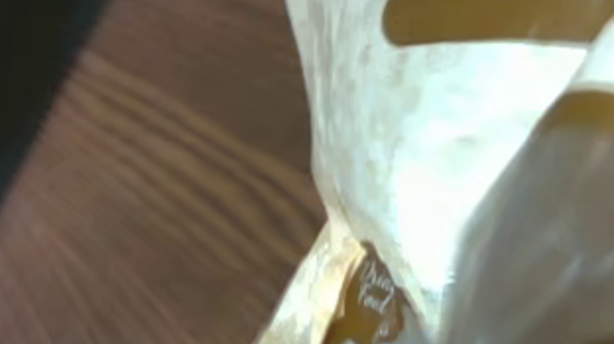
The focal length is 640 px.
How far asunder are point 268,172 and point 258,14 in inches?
2.24

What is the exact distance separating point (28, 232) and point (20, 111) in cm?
5.7

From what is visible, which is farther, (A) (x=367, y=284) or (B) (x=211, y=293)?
(B) (x=211, y=293)

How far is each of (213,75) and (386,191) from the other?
0.13m

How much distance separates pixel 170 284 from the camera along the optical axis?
0.638 feet

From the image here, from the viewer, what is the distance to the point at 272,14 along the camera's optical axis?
0.678ft

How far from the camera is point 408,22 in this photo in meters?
0.10

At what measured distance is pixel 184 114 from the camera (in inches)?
8.64

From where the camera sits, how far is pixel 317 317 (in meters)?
0.13

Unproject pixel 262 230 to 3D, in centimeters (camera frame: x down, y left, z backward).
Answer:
(1.6, 1.1, -17.6)

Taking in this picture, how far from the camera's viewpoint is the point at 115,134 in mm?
243

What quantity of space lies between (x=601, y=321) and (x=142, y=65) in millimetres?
202

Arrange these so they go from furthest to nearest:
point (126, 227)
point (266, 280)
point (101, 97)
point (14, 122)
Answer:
point (14, 122) > point (101, 97) > point (126, 227) > point (266, 280)

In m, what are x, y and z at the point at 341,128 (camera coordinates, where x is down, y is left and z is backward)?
(-0.007, -0.006, -0.107)

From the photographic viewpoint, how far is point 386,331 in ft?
0.38

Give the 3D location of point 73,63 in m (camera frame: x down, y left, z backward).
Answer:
(-0.042, 0.091, -0.283)

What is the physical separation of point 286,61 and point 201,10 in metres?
0.05

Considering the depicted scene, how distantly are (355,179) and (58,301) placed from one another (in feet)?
0.53

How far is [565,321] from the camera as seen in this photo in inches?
3.15

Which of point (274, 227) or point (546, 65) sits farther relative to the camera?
point (274, 227)

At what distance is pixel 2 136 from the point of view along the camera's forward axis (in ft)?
0.94

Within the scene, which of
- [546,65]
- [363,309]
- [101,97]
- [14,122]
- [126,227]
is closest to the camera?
[546,65]
